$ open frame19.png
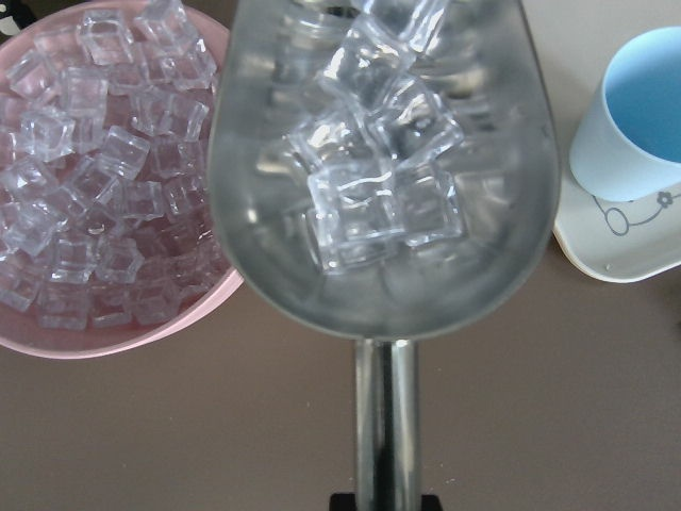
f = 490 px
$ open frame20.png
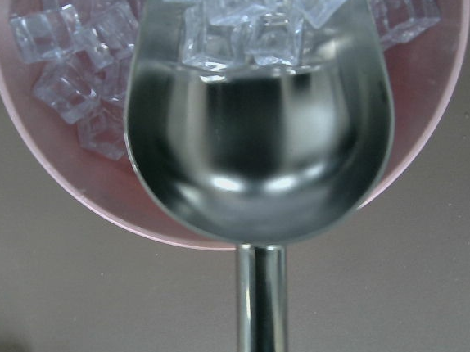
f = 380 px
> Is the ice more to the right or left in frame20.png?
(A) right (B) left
B
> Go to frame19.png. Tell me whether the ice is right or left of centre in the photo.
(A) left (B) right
A
